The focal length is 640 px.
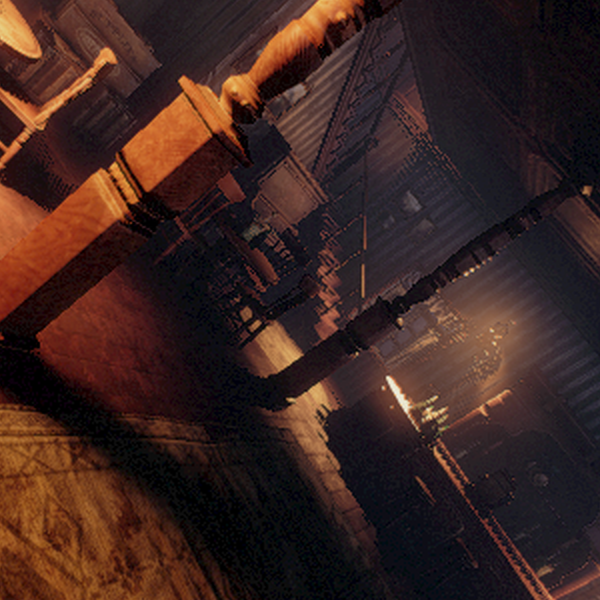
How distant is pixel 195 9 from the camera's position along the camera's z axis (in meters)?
8.24

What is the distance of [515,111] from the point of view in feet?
25.0

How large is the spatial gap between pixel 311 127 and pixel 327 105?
0.40 metres

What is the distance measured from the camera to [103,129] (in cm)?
770

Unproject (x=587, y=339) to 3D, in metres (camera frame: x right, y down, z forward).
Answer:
(4.54, 0.70, 11.08)

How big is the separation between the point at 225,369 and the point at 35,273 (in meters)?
3.76

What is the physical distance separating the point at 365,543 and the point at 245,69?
5.83 meters

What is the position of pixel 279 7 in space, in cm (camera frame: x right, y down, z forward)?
(-31, -337, 787)

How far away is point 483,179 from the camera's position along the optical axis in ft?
36.4

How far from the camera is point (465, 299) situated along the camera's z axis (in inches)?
467

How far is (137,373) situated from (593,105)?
4336mm

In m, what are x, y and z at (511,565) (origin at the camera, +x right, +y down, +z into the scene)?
(2.55, 3.29, 8.03)

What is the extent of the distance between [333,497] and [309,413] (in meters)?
1.73

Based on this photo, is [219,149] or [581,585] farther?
[581,585]

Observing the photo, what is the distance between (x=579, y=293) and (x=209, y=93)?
8915 mm

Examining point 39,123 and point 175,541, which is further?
point 39,123

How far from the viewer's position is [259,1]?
26.2ft

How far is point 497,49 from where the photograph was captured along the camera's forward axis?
6895 mm

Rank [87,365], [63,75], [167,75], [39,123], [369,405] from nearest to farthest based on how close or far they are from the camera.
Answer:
[87,365] < [39,123] < [63,75] < [167,75] < [369,405]

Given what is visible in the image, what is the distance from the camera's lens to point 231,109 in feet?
9.42

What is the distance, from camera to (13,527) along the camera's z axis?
8.01 feet

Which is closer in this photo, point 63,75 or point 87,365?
point 87,365

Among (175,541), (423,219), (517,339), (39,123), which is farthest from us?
(423,219)
